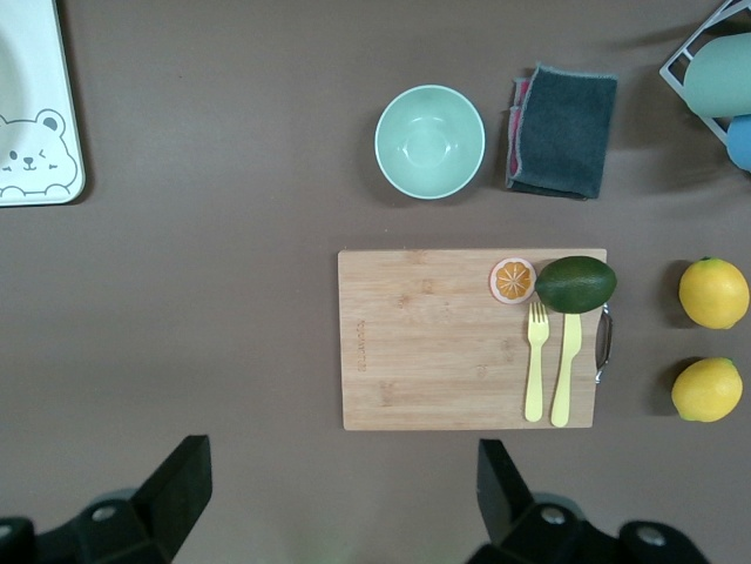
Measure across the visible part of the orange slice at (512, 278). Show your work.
Physical size ≈ 5.6 cm
Endpoints: (512, 257), (512, 303)
Apparent size = 303 − 257 = 46 px
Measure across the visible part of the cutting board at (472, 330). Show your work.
Physical size ≈ 23.8 cm
Endpoints: (472, 249), (472, 429)
Apparent size = 429 − 249 = 180 px
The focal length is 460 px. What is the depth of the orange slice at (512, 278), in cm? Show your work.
Depth = focal length × physical size / apparent size = 460 × 5.6 / 46 = 56.0 cm
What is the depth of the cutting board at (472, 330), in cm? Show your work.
Depth = focal length × physical size / apparent size = 460 × 23.8 / 180 = 60.8 cm
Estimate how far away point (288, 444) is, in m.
0.618
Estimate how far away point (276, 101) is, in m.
0.537
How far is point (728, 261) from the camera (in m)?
0.561
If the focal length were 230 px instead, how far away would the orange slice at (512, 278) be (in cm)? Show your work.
Depth = focal length × physical size / apparent size = 230 × 5.6 / 46 = 28.0 cm
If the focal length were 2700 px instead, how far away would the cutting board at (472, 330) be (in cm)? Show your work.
Depth = focal length × physical size / apparent size = 2700 × 23.8 / 180 = 357.0 cm
